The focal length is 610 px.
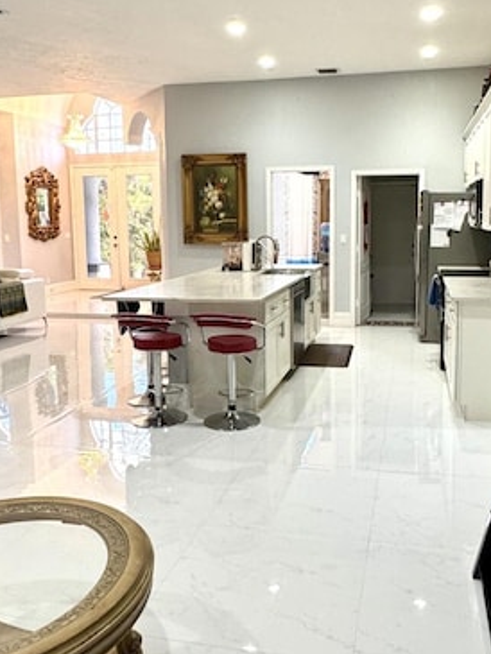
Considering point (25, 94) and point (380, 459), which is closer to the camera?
point (380, 459)

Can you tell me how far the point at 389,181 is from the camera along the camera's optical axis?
363 inches

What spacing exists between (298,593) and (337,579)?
20 centimetres

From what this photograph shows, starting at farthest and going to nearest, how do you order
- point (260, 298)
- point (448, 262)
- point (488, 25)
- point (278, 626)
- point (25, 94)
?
point (25, 94), point (448, 262), point (488, 25), point (260, 298), point (278, 626)

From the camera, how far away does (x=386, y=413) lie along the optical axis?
4.78 metres

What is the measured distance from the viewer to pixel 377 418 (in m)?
4.66

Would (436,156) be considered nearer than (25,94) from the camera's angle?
Yes

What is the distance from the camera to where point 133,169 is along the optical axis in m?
11.7

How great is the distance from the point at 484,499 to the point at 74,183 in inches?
412

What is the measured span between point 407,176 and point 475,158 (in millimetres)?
2343

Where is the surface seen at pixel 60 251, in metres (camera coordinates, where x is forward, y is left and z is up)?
(11.78, 3.49, 1.49)

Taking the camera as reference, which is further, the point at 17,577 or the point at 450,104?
the point at 450,104

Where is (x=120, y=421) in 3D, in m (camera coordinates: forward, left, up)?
(4.75, 0.92, -0.69)

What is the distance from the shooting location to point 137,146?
1164 cm

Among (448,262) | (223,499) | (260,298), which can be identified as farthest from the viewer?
(448,262)

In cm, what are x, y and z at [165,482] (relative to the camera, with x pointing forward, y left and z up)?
(363, 45, -88)

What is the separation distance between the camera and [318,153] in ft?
26.2

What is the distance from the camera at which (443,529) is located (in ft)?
9.90

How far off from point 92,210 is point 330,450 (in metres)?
9.36

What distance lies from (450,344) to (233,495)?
2.45 meters

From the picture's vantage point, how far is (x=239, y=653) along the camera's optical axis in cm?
222

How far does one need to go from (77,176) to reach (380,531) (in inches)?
413

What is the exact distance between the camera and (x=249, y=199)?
8.32 meters
